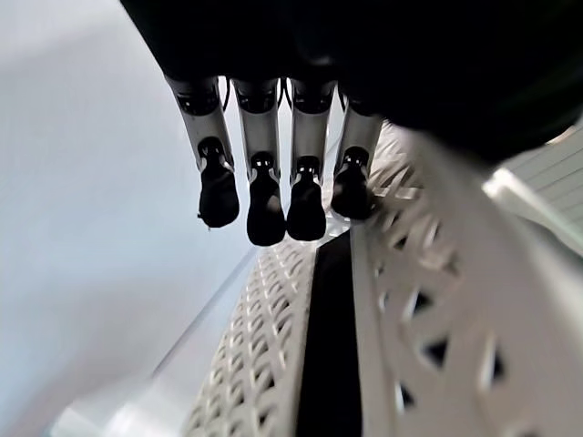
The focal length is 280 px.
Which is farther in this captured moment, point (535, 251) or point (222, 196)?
point (222, 196)

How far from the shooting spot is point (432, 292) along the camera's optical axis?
2.00 inches

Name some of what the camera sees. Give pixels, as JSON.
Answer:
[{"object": "basket wall", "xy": [438, 301]}]

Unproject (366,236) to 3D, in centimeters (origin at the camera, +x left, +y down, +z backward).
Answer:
(-1.7, 0.0, -7.0)

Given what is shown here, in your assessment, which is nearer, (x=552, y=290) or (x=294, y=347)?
(x=552, y=290)

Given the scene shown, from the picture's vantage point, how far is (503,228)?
49mm

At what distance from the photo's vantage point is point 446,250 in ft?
0.175

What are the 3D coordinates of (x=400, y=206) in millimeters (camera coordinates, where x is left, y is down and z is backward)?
(-24, -7, -67)

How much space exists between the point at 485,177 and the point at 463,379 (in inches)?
1.51

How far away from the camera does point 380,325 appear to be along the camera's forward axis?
2.13 inches

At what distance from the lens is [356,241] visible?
71 millimetres

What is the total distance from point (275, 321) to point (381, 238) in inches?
1.39

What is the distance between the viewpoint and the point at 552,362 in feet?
0.180

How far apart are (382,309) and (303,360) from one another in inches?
0.84

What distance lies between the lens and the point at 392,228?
0.212ft

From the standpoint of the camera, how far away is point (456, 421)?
5.9cm

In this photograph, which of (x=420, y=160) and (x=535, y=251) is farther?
(x=420, y=160)
